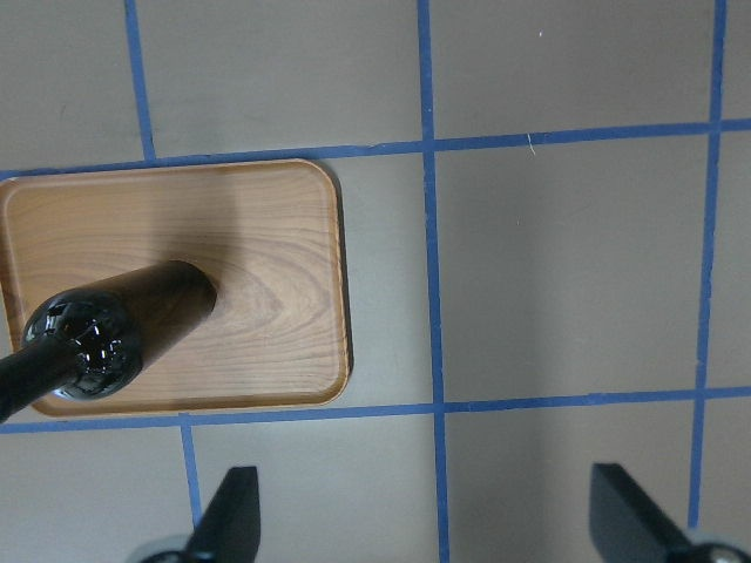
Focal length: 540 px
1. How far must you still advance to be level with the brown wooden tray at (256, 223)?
0.330m
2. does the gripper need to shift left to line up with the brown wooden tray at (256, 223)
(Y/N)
Y
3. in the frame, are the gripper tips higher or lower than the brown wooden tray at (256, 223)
lower
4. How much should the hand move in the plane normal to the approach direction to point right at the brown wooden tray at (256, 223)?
left by 0.123m, up by 0.074m
